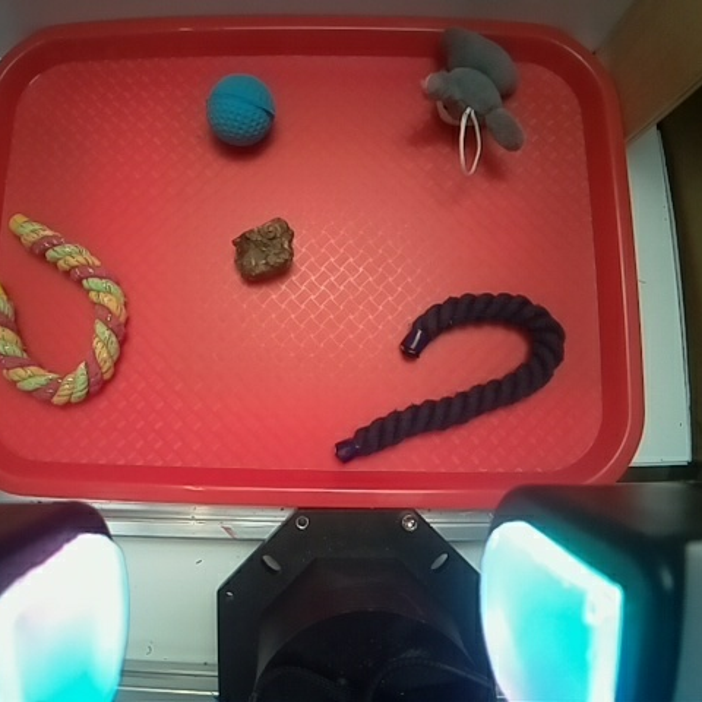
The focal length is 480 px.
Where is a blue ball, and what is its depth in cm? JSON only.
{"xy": [242, 110], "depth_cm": 28.0}
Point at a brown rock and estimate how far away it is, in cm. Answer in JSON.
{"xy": [263, 247], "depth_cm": 28.8}
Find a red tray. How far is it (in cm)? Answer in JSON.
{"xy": [284, 426], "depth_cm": 29.5}
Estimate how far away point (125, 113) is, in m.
0.314
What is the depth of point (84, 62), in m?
0.318
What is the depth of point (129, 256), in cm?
30.4
